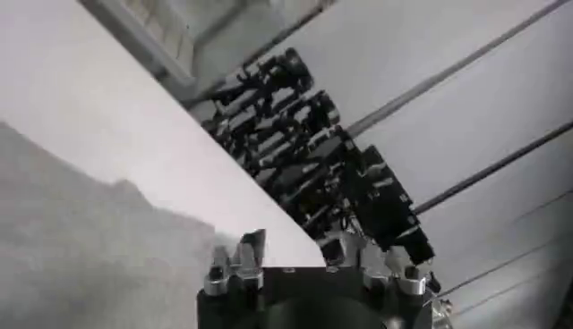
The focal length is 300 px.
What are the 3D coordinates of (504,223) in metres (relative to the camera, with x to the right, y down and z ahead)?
(2.409, 0.615, 3.250)

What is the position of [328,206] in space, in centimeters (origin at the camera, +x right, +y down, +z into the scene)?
(22.8, 21.0, 165.9)

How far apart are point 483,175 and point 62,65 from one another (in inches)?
122.38

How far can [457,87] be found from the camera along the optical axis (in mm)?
2006

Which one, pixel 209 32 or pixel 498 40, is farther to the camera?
pixel 498 40

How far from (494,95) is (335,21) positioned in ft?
4.72

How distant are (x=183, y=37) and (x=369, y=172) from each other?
1391 millimetres

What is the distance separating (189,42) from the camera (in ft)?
3.65

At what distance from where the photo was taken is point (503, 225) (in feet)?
10.73

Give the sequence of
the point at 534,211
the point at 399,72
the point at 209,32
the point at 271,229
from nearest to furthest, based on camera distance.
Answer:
the point at 271,229, the point at 209,32, the point at 399,72, the point at 534,211

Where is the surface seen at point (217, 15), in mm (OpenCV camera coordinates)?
(-274, -597, 1146)

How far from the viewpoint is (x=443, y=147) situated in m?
2.35

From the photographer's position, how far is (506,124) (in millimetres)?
2362

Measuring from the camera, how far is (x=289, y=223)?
796mm

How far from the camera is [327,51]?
158.9 centimetres

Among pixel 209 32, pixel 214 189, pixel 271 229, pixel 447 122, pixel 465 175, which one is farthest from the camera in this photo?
pixel 465 175

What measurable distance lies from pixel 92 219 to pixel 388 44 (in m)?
1.76

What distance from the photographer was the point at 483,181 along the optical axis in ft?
8.88

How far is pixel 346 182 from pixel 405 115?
2.453 ft

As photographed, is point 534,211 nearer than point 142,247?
No

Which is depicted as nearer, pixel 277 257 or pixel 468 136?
pixel 277 257

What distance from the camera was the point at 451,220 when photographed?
9.728 feet

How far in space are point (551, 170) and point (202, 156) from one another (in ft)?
11.70
